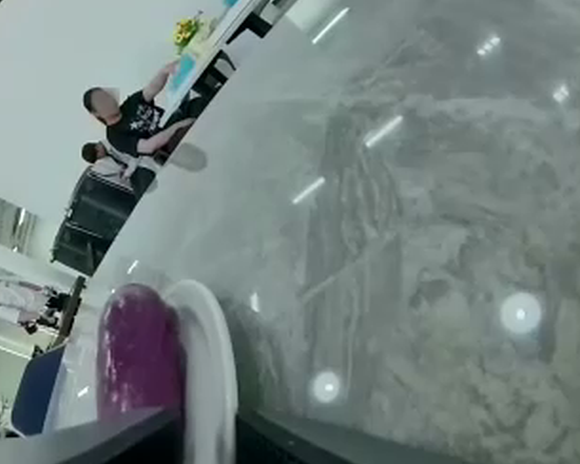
Input: please estimate depth for the surface at column 109, row 78
[centimeters]
Output: 246.9
Input: How far is the surface at column 105, row 234 from me, looking through this camera? [centimeters]
Output: 296.2
Input: Is the surface at column 73, row 29 nearer the camera than the surface at column 464, row 352 is? Answer yes or no.
Output: no
Input: How far does the camera sit from the eggplant located at column 135, row 347? [centimeters]
Output: 12.9
Input: Can you tell how far the surface at column 149, row 107 is from the camera? [centimeters]
Output: 171.4
Input: How much distance separates the camera from the surface at column 466, row 213? [centimeters]
Output: 9.6
